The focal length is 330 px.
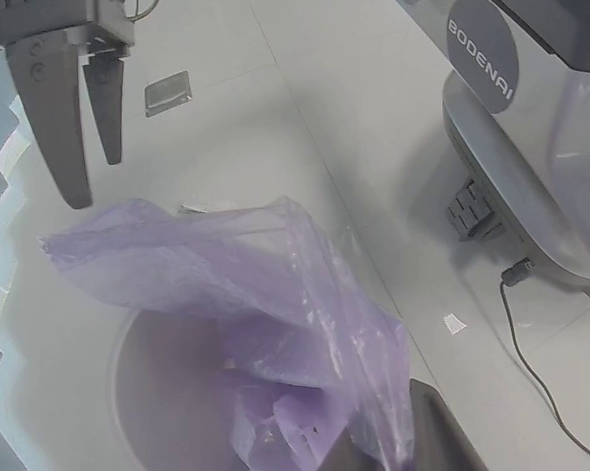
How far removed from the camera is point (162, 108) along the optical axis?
2.498ft

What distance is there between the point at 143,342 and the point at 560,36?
0.387 m

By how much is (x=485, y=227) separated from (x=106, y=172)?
77.8 cm

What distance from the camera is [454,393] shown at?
427 millimetres

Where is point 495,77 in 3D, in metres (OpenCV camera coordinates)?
(0.116, -0.097, 0.161)

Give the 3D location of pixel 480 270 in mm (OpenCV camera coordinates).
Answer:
(298, 61, 485)

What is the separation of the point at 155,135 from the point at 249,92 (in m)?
0.232

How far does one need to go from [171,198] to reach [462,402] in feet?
2.065

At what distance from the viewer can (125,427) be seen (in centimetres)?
27.7

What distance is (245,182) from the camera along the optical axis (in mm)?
647

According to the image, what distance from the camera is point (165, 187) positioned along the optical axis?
2.238 feet

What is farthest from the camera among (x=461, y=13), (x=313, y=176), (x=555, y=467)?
(x=313, y=176)

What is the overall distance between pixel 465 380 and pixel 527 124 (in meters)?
0.415

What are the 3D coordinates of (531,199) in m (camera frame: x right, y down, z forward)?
(0.265, -0.040, 0.312)

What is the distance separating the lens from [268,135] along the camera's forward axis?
2.217ft

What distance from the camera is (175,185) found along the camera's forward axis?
67.8 centimetres

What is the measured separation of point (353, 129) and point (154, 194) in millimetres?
422

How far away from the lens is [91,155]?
76.1 centimetres

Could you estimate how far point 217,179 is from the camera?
0.663 metres

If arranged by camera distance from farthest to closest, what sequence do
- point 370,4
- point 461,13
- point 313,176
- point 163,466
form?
1. point 370,4
2. point 313,176
3. point 163,466
4. point 461,13

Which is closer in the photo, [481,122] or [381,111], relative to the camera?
[481,122]

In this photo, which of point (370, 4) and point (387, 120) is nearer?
point (387, 120)

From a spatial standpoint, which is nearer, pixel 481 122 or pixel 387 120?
pixel 481 122
